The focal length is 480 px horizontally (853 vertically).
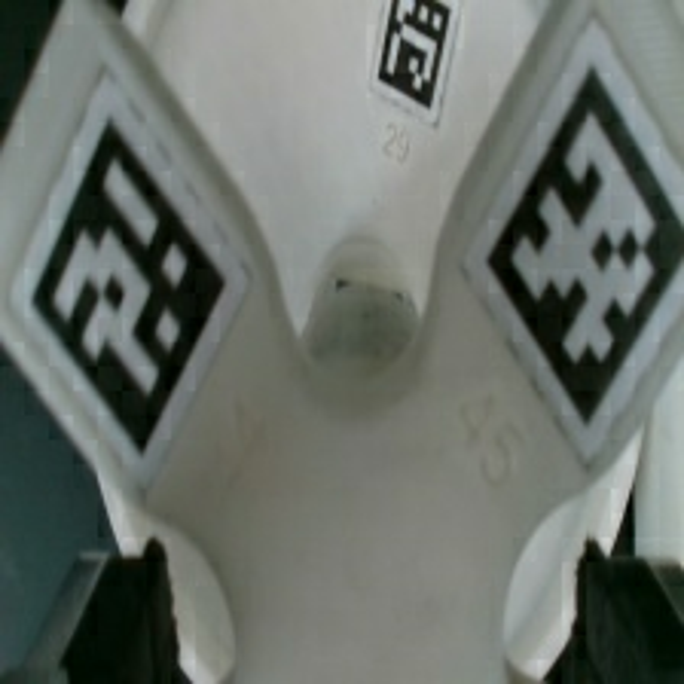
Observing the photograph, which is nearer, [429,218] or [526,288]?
[526,288]

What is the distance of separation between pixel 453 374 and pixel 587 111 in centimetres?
2.6

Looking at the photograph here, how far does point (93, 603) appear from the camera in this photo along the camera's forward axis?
0.070 meters

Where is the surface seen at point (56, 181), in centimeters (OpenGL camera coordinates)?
(-3.9, 1.2, -6.5)

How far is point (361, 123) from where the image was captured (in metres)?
0.174

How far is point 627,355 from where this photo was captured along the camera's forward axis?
0.069 m

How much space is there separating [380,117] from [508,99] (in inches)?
4.38

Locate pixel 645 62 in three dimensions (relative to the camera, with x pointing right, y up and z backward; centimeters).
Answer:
(3.9, 2.0, -6.3)

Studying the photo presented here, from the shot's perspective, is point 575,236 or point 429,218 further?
point 429,218

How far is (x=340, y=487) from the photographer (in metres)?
0.065

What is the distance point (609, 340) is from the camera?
0.224 feet

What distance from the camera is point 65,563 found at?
20.4 centimetres

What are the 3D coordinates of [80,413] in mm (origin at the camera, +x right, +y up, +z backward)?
(-38, -6, -69)

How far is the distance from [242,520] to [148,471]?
0.059ft

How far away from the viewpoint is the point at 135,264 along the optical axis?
66 millimetres

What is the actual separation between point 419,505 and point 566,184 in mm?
32

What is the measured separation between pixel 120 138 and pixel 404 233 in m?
0.126

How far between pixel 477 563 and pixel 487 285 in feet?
0.078

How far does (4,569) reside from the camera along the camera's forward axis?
205 mm

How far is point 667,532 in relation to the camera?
6.70 inches
